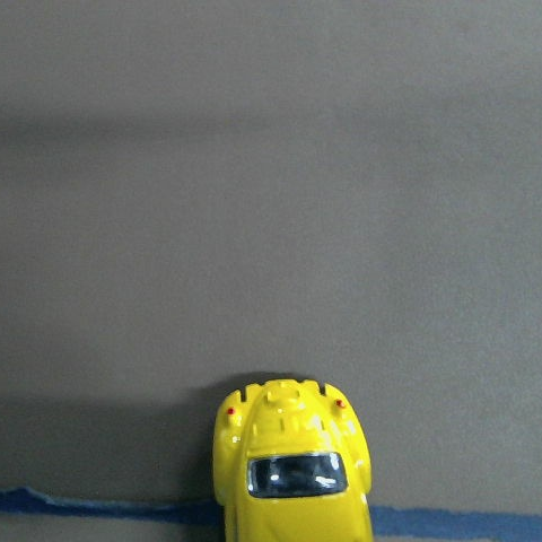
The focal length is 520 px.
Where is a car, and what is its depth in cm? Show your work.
Location: (290, 454)
Edge pixels: (212, 460), (369, 460)
Size in pixels = 369 - 212 = 157 px
Actual size ≈ 4.5 cm
Depth = focal length * actual size / size in pixels = 520 * 4.5 / 157 = 14.9 cm
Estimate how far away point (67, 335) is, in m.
0.178
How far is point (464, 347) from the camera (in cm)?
17.2
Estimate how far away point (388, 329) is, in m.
0.173
